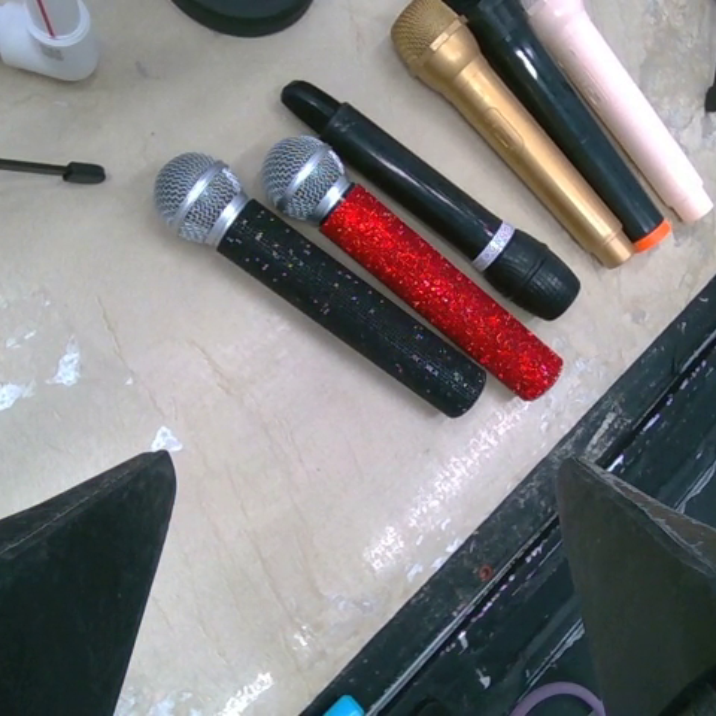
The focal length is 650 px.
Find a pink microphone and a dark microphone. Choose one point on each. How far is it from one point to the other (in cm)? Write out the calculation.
Pink microphone: pixel (570, 36), depth ≈ 46.3 cm
Dark microphone: pixel (521, 267), depth ≈ 42.8 cm
Gap across the image ≈ 17.8 cm
Depth gap = 46.3 - 42.8 = 3.5 cm
Total distance = sqrt(gap across the image^2 + depth gap^2) = sqrt(17.8^2 + 3.5^2) = 18.1 cm
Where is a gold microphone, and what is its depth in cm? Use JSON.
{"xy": [433, 41], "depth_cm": 42.2}
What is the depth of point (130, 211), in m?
0.392
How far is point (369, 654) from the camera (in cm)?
40.9
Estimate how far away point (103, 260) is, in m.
0.384
